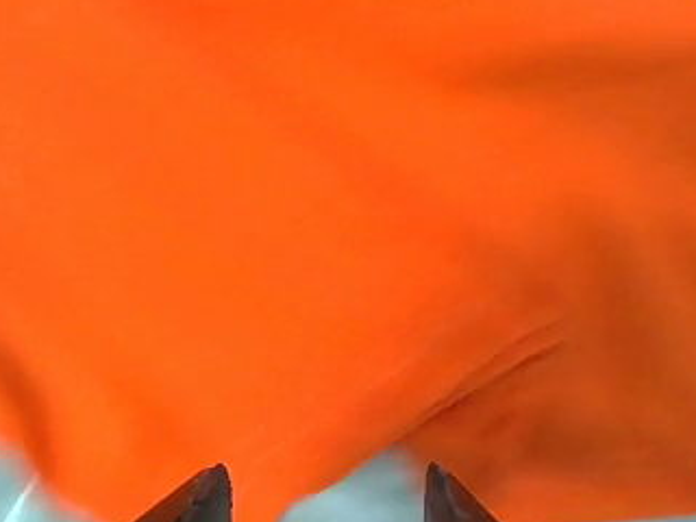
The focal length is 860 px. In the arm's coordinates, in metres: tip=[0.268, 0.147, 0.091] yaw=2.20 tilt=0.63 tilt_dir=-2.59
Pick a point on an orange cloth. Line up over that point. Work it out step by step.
Orange cloth: pixel (281, 172)
Going straight down, the gripper lands at: (322, 381)
Error right in the picture: about -0.009 m
Error up in the picture: about 0.054 m
Picture right, in the arm's axes = (cos(yaw), sin(yaw)) = (cos(2.20), sin(2.20)) = (-0.589, 0.808)
Picture up, in the arm's axes = (-sin(yaw), cos(yaw)) = (-0.808, -0.589)
Move = error right * picture right + error up * picture up = -0.009 * (-0.589, 0.808) + 0.054 * (-0.808, -0.589) = (-0.038, -0.039) m
Target = tip + move = (0.268, 0.147) + (-0.038, -0.039) = (0.230, 0.108) m
Distance to move = sqrt((-0.038)^2 + (-0.039)^2) = 0.054 m
Lined up before the move (within 0.02 m)? 0.054 >= 0.02, so no
